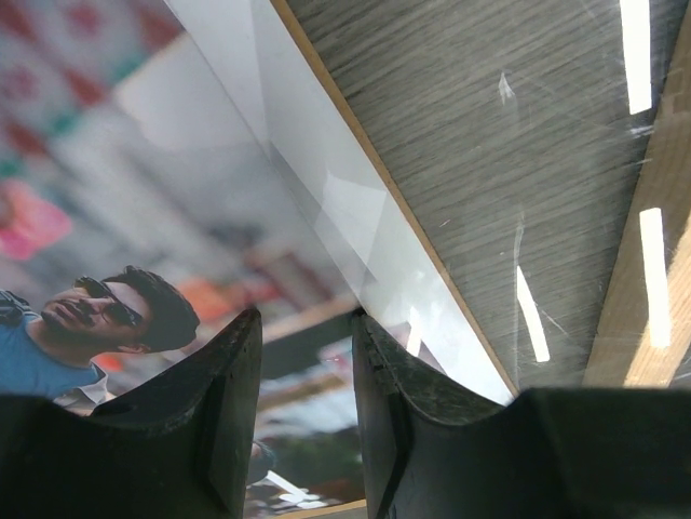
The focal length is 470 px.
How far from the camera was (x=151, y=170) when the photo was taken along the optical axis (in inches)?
4.36

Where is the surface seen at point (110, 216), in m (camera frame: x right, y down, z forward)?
(-0.062, -0.011, 0.120)

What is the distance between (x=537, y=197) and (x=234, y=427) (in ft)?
0.31

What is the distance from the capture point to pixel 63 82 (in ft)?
0.31

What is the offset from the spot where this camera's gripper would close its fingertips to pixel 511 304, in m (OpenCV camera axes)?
(0.067, -0.004, 0.007)

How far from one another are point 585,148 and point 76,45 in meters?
0.12

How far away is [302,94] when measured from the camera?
100 millimetres

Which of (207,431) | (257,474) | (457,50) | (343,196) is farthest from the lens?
(257,474)

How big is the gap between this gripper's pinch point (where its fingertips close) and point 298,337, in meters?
0.01

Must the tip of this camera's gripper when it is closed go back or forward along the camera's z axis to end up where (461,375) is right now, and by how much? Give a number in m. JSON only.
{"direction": "forward", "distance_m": 0.029}

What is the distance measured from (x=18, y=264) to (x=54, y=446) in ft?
0.39

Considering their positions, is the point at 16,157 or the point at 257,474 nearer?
the point at 16,157

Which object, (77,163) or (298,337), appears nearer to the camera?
(77,163)

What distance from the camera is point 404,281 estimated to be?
5.54 inches

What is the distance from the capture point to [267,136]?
0.11m

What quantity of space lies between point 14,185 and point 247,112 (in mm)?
64

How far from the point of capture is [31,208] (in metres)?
0.12

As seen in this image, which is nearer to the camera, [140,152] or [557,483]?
[557,483]

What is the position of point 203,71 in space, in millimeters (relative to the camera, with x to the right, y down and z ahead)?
(-30, -39, 96)

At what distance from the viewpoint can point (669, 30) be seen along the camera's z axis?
0.10m

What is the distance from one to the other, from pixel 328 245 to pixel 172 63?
0.197 ft

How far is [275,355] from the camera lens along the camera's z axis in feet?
0.53

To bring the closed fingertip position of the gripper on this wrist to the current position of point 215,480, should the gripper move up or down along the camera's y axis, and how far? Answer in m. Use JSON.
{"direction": "down", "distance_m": 0.018}

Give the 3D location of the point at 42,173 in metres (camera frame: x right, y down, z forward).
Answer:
(-0.075, -0.021, 0.109)

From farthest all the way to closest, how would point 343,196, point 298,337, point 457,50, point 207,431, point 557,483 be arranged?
point 298,337 → point 343,196 → point 457,50 → point 207,431 → point 557,483

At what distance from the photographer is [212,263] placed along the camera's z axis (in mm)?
132
